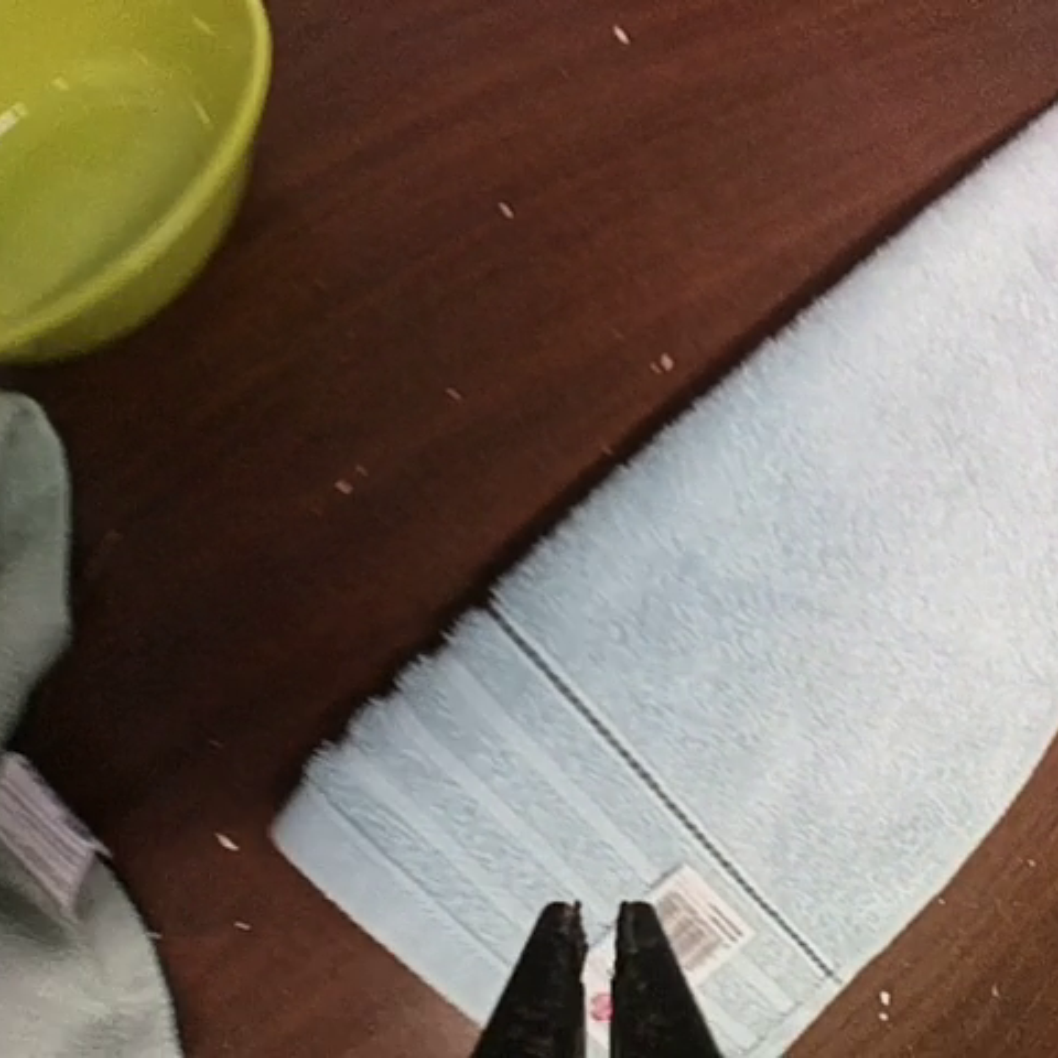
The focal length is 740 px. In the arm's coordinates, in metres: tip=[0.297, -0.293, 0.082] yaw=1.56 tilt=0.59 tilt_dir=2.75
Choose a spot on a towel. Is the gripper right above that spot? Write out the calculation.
Towel: pixel (754, 699)
Going straight down, the gripper lands at: (518, 812)
Offset right in the image ≈ 0.060 m
Offset up in the image ≈ 0.026 m
Image right, in the arm's axes = (cos(yaw), sin(yaw)) = (cos(1.56), sin(1.56)) = (0.011, 1.000)
Image up, in the arm's axes = (-sin(yaw), cos(yaw)) = (-1.000, 0.011)
Move = offset right × image right + offset up × image up = 0.060 × (0.011, 1.000) + 0.026 × (-1.000, 0.011) = (-0.025, 0.060) m
Target = tip + move = (0.297, -0.293) + (-0.025, 0.060) = (0.272, -0.233) m
Length of the move = √((-0.025)² + 0.060²) = 0.065 m
Lined up (within 0.02 m)? 0.065 ≥ 0.02, so no
